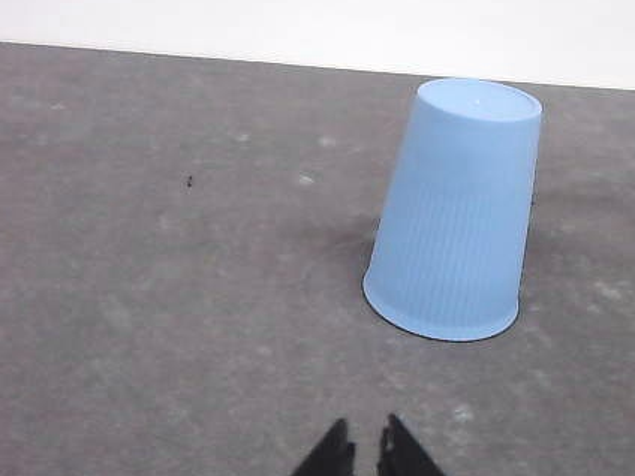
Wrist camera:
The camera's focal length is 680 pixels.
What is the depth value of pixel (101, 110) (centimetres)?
roughly 56.1 cm

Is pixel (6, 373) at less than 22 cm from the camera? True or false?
false

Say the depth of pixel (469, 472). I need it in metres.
roughly 0.259 m

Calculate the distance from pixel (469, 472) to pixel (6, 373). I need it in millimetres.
roughly 196 mm

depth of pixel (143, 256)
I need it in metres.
roughly 0.379 m

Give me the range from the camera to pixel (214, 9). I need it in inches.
roughly 26.9 in

